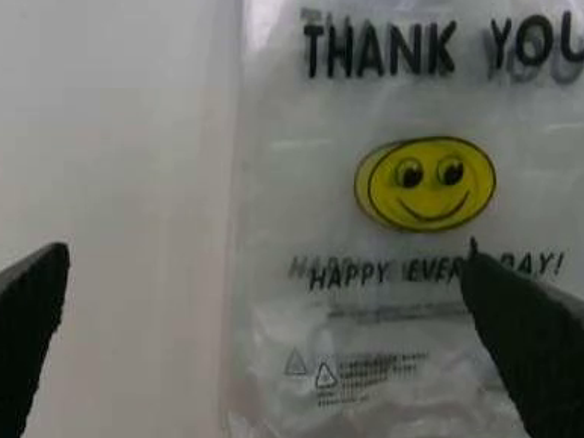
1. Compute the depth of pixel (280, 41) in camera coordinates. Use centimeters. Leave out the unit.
37.8
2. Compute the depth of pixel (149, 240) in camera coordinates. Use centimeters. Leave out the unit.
42.3
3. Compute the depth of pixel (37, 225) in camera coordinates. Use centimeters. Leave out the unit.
39.0
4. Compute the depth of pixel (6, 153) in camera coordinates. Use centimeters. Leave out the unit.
37.2
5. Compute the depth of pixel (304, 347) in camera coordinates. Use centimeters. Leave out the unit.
41.8
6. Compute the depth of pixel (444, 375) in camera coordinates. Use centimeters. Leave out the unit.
44.4
